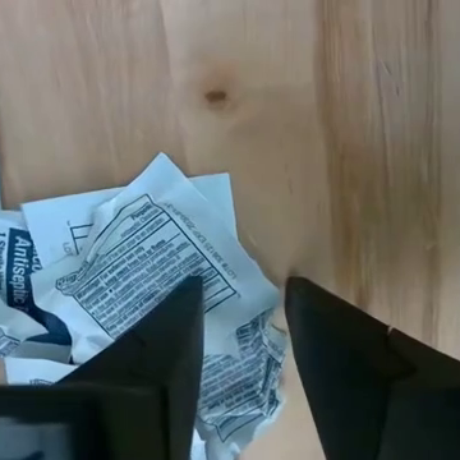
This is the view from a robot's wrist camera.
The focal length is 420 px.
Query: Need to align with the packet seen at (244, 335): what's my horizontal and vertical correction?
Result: Left 3 mm / down 9 mm.
